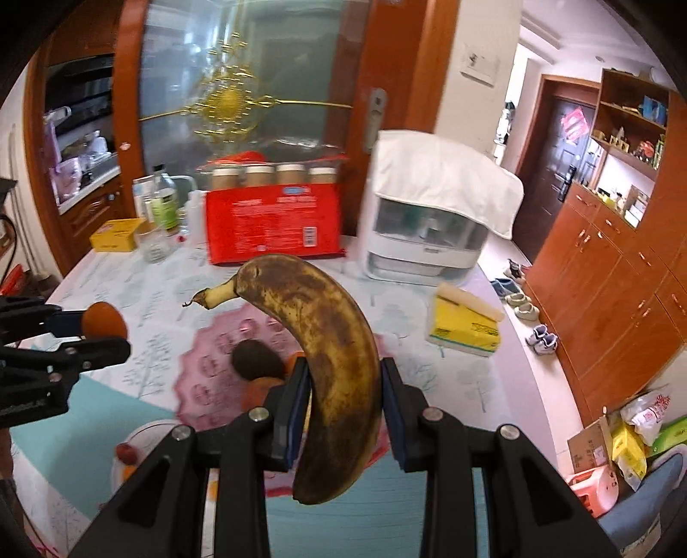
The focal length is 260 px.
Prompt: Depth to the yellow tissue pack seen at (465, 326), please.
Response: Around 16.3 in.

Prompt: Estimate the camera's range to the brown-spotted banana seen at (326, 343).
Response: Around 4.1 in.

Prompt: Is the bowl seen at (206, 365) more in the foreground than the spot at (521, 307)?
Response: Yes.

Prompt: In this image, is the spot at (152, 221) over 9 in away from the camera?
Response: Yes.

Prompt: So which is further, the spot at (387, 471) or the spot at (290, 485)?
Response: The spot at (387, 471).

